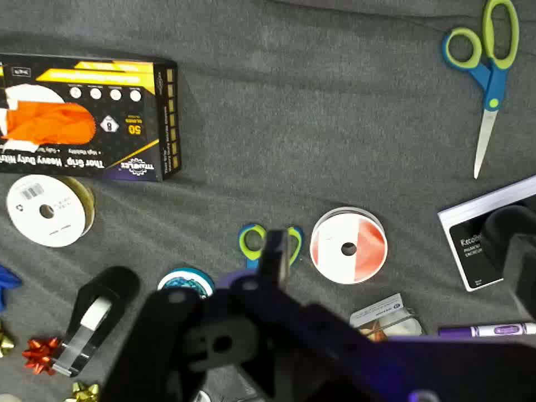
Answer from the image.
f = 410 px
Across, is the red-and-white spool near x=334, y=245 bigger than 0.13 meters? No.
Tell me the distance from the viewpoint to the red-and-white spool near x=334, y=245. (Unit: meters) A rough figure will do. 0.54 meters.
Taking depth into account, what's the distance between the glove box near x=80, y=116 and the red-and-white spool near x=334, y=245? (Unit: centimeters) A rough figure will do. 33 centimeters.
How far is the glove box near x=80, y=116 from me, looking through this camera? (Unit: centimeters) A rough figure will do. 44 centimeters.
